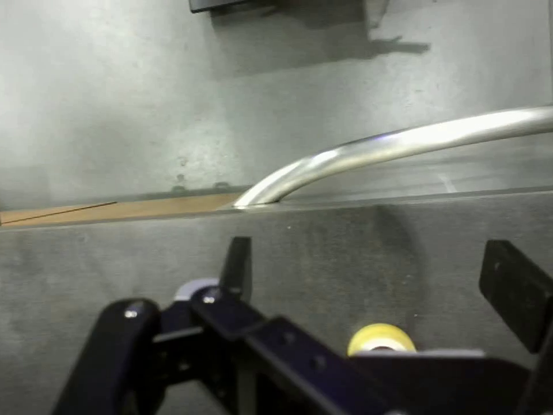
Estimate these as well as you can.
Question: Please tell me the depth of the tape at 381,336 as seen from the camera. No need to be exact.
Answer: 0.27 m.

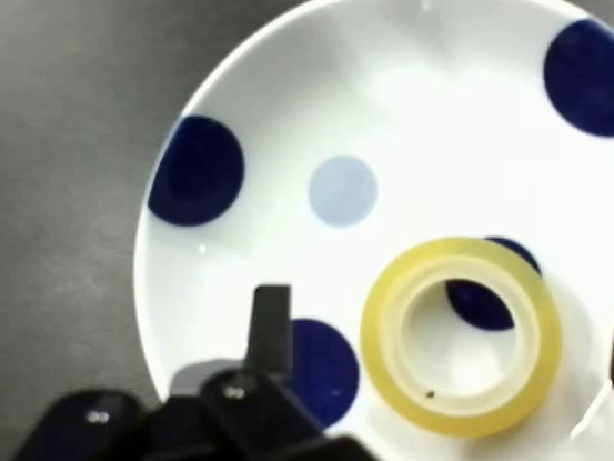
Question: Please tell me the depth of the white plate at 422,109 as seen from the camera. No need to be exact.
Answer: 0.21 m.

